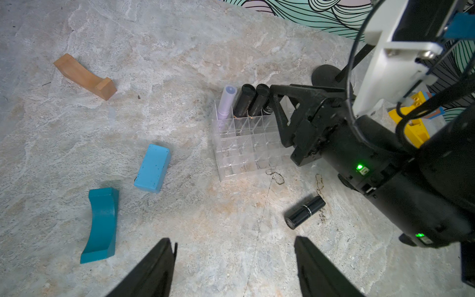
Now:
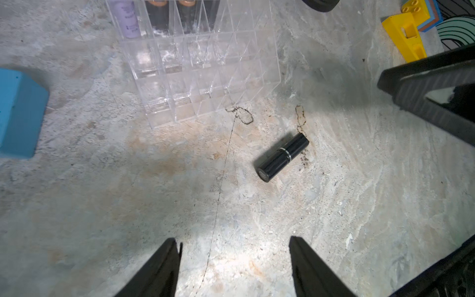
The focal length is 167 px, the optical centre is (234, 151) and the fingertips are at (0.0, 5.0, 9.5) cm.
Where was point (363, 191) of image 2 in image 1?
[374, 251]
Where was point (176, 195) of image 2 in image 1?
[230, 228]
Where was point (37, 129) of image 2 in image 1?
[163, 177]
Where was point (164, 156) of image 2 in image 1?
[226, 200]
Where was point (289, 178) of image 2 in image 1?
[310, 229]
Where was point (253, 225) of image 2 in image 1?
[281, 261]
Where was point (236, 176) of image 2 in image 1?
[270, 221]
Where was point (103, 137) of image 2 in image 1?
[193, 184]
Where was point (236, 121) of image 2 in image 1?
[272, 182]
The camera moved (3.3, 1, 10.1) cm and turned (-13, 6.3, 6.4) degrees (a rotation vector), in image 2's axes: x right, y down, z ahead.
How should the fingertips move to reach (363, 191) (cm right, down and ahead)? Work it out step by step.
In image 1: (374, 251)
Lens distortion: small
Corrected for the turn = (374, 251) rotated by (13, -6.3, -6.4) degrees = (342, 187)
Disparity in x = 342 - 363 = -21 px
Pixels from centre = 342 - 234 = 108 px
Depth = (focal length * move right - pixels from centre * move ahead) / disparity = (167 * 3.3 - 108 * 10.1) / (-21) = (551.1 - 1090.8) / (-21) = -539.7 / (-21) = 25.7 cm
Right of the camera: about 20.0 cm
Down from the camera: about 5.8 cm
Offset = (right, down, depth) - fingertips = (20.0, 5.8, 25.7) - (0.0, 5.0, 9.5) = (20.0, 0.8, 16.2) cm
Would the fingertips close on that exact spot? no
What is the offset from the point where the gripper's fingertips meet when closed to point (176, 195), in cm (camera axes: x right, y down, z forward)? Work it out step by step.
In image 1: (230, 228)
Lens distortion: small
Corrected for the turn = (230, 228) rotated by (13, -6.3, -6.4) degrees = (218, 187)
Disparity in x = 218 - 176 = 42 px
Pixels from centre = 218 - 234 = -16 px
Depth = (focal length * move right - pixels from centre * move ahead) / disparity = (167 * 3.3 - (-16) * 10.1) / 42 = (551.1 - (-161.6)) / 42 = 712.7 / 42 = 17.0 cm
Right of the camera: about -6.0 cm
Down from the camera: about 4.2 cm
Offset = (right, down, depth) - fingertips = (-6.0, 4.2, 17.0) - (0.0, 5.0, 9.5) = (-6.0, -0.8, 7.5) cm
Would the fingertips close on that exact spot? no
